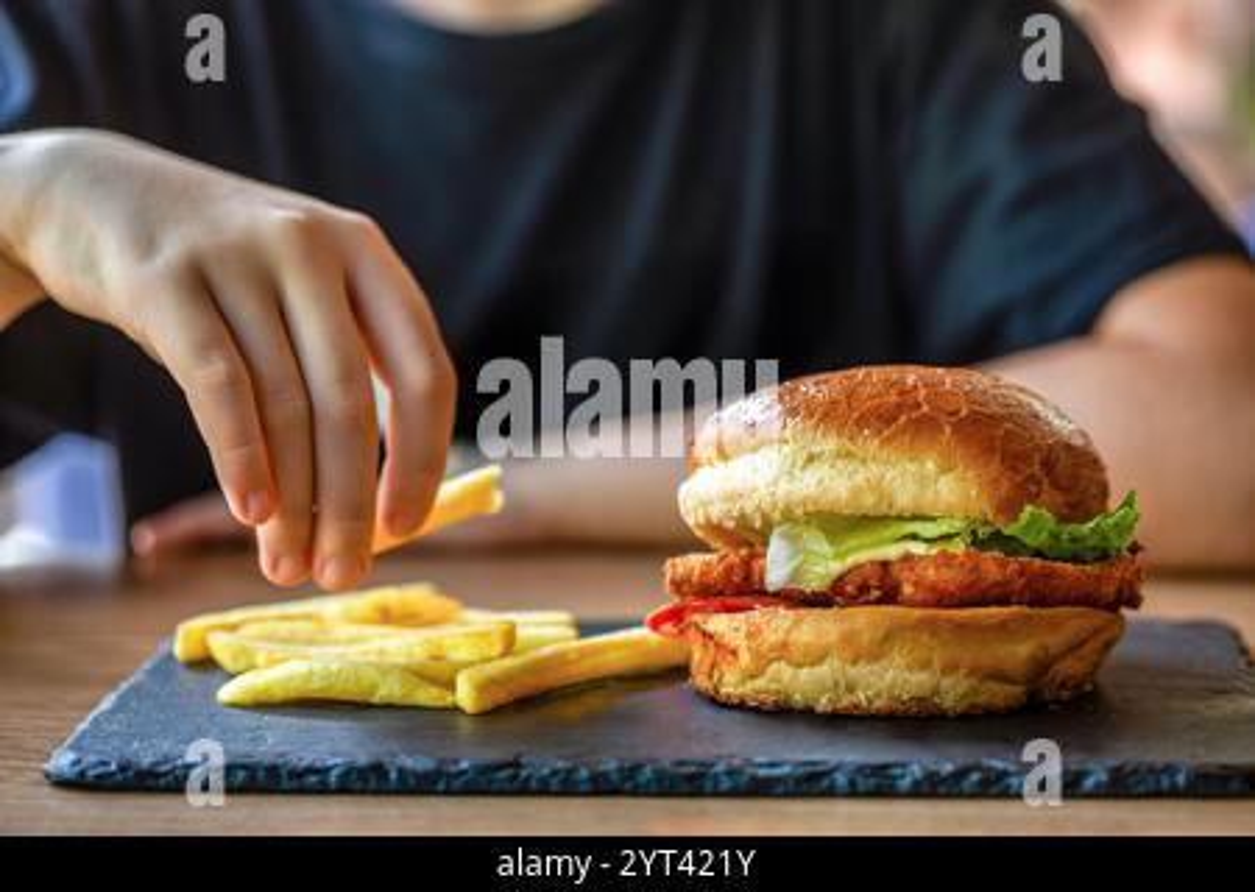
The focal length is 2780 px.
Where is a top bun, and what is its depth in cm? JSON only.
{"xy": [888, 455], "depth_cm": 67.5}
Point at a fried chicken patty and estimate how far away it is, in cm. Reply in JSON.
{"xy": [927, 583], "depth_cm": 67.2}
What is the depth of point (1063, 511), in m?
0.687
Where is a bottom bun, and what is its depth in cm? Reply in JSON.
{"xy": [899, 656], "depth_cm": 67.3}
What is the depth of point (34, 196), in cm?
74.7
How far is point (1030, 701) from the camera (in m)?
0.689
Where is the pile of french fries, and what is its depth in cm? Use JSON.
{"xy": [408, 650], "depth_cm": 70.1}
